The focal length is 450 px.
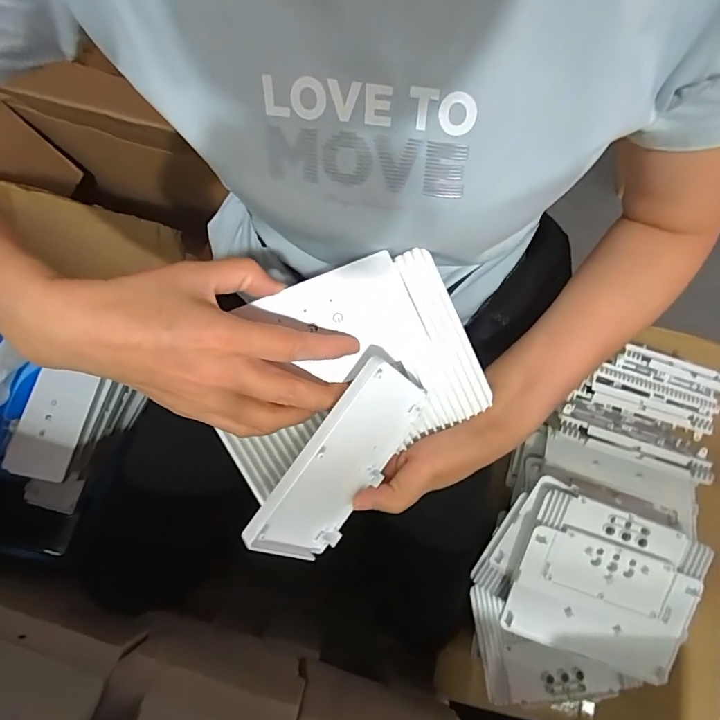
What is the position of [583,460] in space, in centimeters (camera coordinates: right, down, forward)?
(29.6, 13.3, 59.5)

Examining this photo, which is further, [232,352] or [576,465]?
[576,465]

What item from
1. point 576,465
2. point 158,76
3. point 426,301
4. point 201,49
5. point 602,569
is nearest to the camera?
point 201,49

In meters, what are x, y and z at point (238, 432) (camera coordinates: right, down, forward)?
(-0.075, 0.045, 0.280)

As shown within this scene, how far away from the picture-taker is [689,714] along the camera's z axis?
0.606 meters

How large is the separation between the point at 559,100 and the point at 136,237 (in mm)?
579

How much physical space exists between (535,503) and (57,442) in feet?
1.840

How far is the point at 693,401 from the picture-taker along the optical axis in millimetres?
593

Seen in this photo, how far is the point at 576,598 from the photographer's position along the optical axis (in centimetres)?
50.4

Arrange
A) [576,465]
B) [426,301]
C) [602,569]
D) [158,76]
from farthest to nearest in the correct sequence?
[576,465]
[602,569]
[426,301]
[158,76]

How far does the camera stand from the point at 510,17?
0.597ft

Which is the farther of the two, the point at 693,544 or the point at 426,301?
the point at 693,544

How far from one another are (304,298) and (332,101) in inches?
4.68

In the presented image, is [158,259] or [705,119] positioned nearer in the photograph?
[705,119]

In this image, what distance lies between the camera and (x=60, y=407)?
1.771ft

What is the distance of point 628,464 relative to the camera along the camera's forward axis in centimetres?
58.4

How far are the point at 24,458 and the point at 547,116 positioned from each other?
23.89 inches

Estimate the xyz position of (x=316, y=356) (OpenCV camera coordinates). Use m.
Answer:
(-0.027, -0.002, 0.278)

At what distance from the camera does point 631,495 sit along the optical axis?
574 millimetres

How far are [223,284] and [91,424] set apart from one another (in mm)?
396

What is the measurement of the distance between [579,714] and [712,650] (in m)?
0.212

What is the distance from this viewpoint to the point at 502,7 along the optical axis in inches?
7.08

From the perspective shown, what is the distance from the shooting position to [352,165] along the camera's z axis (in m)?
0.238
